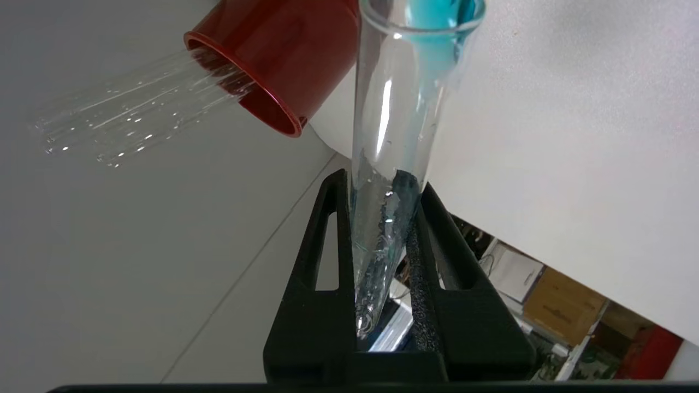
Give me the range from the camera to pixel (37,317). In mm, please. Answer in JSON.
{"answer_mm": 365}
How far does the camera sit from pixel (517,275)? In mm, please. Answer in JSON.
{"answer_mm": 2454}
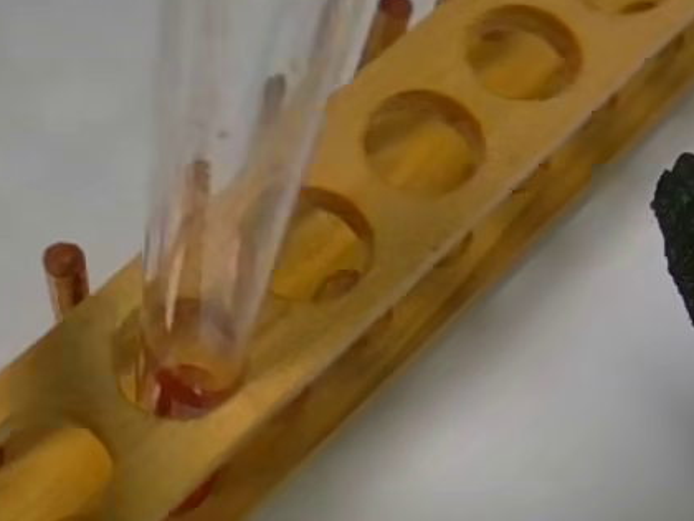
Give me the range from the camera to pixel (516,159). In mm, please. Answer in JSON.
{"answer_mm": 200}
How far does the camera sit from pixel (559,258)? In mm, please. Answer in JSON.
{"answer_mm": 292}
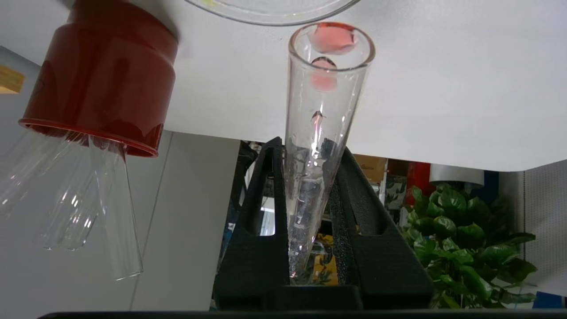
Give me the range from the camera to pixel (52,33). In mm, please. Answer in JSON.
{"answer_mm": 248}
How far does the camera sit from pixel (176,203)? In mm, please. Answer in JSON.
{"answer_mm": 632}
